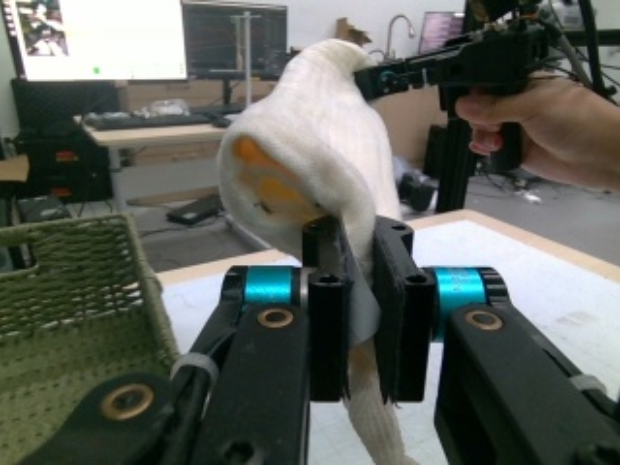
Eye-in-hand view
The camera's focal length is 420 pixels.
Tell me how far into the scene the towel near (318, 154) sits, measured from the camera.
=> Approx. 0.11 m.
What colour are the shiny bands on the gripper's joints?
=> They are a bright turquoise blue.
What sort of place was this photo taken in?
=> It looks like a lab or workshop, with desks, screens and cables in the background.
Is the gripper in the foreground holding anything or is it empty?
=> It is holding part of a pale piece of fabric between its jaws.
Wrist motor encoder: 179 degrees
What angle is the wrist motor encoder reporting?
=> The wrist motor encoder reports 179 degrees.
